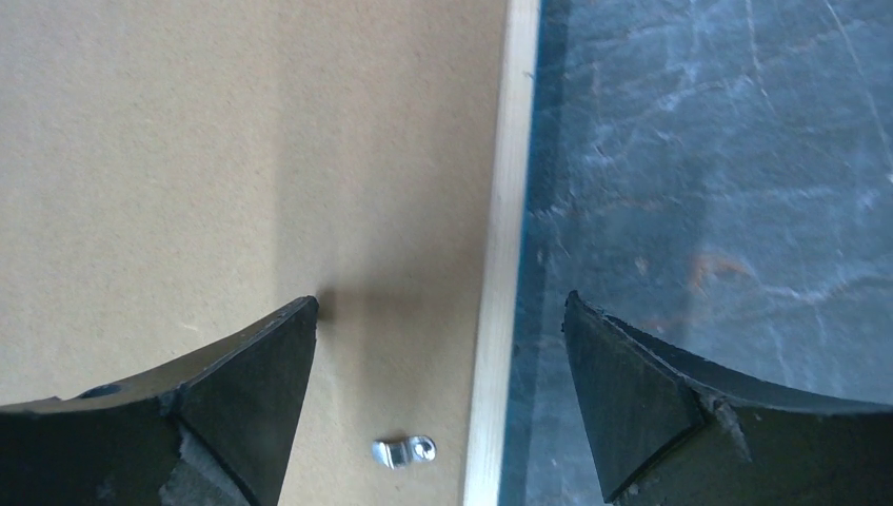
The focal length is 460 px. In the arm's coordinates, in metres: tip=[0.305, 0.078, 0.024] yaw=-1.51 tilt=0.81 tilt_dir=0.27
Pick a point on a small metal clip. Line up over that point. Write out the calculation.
Small metal clip: at (395, 453)
Going straight down, the gripper lands at: (443, 302)
Error right in the picture ≈ -0.017 m
Error up in the picture ≈ -0.056 m
Picture right, in the arm's axes = (cos(yaw), sin(yaw)) = (cos(-1.51), sin(-1.51)) = (0.061, -0.998)
Picture up, in the arm's axes = (-sin(yaw), cos(yaw)) = (0.998, 0.061)
Move = error right × picture right + error up × picture up = -0.017 × (0.061, -0.998) + (-0.056) × (0.998, 0.061) = (-0.057, 0.014) m
Target = tip + move = (0.305, 0.078) + (-0.057, 0.014) = (0.248, 0.092) m
Length of the move = √((-0.057)² + 0.014²) = 0.059 m
Already lined up (within 0.02 m)? 0.059 ≥ 0.02, so no
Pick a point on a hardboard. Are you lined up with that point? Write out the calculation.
Hardboard: at (246, 141)
Going straight down, the gripper lands at: (443, 302)
Error right in the picture ≈ -0.072 m
Error up in the picture ≈ 0.054 m
Picture right, in the arm's axes = (cos(yaw), sin(yaw)) = (cos(-1.51), sin(-1.51)) = (0.061, -0.998)
Picture up, in the arm's axes = (-sin(yaw), cos(yaw)) = (0.998, 0.061)
Move = error right × picture right + error up × picture up = -0.072 × (0.061, -0.998) + 0.054 × (0.998, 0.061) = (0.050, 0.075) m
Target = tip + move = (0.305, 0.078) + (0.050, 0.075) = (0.355, 0.153) m
Length of the move = √(0.050² + 0.075²) = 0.090 m
Lined up (within 0.02 m)? 0.090 ≥ 0.02, so no
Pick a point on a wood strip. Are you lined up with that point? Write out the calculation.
Wood strip: at (513, 50)
Going straight down, the gripper lands at: (443, 302)
Error right in the picture ≈ 0.022 m
Error up in the picture ≈ 0.082 m
Picture right, in the arm's axes = (cos(yaw), sin(yaw)) = (cos(-1.51), sin(-1.51)) = (0.061, -0.998)
Picture up, in the arm's axes = (-sin(yaw), cos(yaw)) = (0.998, 0.061)
Move = error right × picture right + error up × picture up = 0.022 × (0.061, -0.998) + 0.082 × (0.998, 0.061) = (0.083, -0.017) m
Target = tip + move = (0.305, 0.078) + (0.083, -0.017) = (0.388, 0.061) m
Length of the move = √(0.083² + (-0.017)²) = 0.085 m
Lined up (within 0.02 m)? 0.085 ≥ 0.02, so no
